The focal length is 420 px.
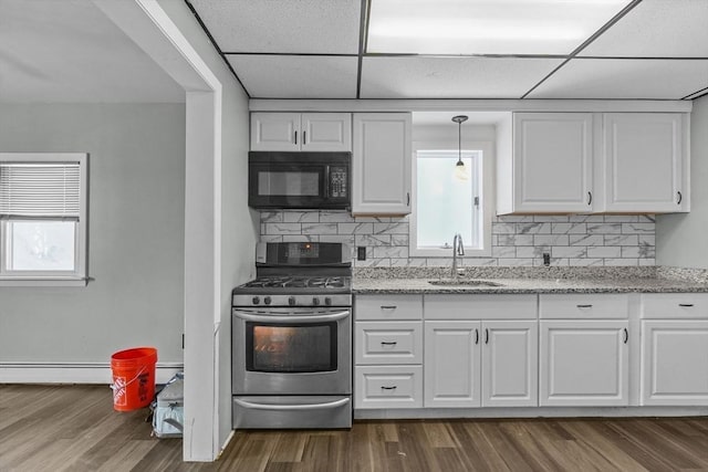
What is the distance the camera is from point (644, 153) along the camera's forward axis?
3.07m

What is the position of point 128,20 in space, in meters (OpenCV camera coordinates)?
(-0.85, -0.81, 1.57)

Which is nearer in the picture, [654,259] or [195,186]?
[195,186]

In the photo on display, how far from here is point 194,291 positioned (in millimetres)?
2289

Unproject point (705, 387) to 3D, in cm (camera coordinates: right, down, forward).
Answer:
(232, 100, 275)

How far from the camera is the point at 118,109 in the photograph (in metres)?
3.46

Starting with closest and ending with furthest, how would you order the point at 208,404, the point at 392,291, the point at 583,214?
the point at 208,404 < the point at 392,291 < the point at 583,214

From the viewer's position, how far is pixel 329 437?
101 inches

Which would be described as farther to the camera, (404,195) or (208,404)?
(404,195)

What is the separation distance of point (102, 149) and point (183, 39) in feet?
6.95

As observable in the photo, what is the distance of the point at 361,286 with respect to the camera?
2.85 metres

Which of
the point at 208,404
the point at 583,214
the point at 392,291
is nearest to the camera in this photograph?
the point at 208,404

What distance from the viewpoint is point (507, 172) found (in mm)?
3201

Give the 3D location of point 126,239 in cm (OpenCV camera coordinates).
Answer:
(-189, 3, 347)

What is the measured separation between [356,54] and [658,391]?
2897 millimetres

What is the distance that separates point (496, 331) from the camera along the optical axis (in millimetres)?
2756

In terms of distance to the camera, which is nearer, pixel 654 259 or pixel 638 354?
pixel 638 354

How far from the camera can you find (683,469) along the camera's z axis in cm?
221

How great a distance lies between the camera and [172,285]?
346cm

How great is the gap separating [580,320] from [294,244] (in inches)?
82.9

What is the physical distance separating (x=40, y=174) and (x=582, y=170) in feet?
14.2

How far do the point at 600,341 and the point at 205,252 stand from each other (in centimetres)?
256

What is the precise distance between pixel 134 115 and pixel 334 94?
1761mm
